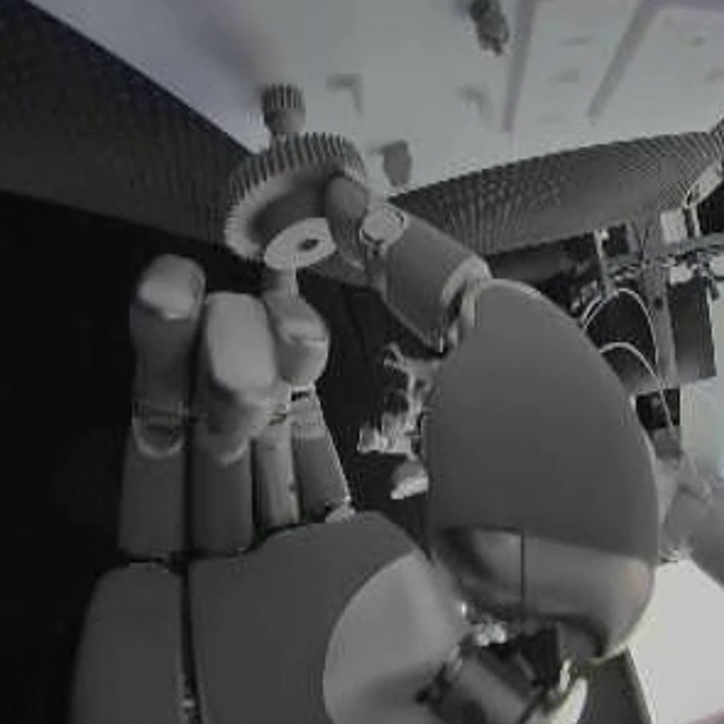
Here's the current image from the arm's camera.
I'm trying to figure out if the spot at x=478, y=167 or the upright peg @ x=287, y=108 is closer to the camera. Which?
the upright peg @ x=287, y=108
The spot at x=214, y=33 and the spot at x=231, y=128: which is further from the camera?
the spot at x=231, y=128
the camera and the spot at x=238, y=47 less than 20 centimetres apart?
yes
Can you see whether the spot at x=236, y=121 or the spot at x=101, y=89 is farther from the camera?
the spot at x=236, y=121
